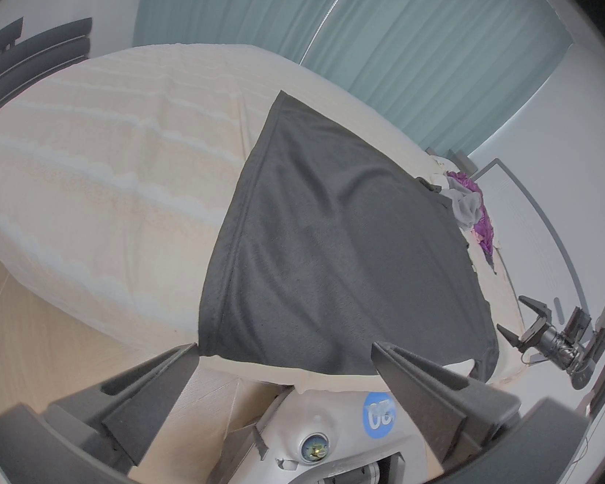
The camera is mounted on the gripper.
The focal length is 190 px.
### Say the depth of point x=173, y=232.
11.0 centimeters.

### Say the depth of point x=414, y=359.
6.6 centimeters.

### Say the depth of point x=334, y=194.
21.4 centimeters.

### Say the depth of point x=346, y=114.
51.8 centimeters.

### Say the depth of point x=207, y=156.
15.8 centimeters.

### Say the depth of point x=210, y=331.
10.0 centimeters.

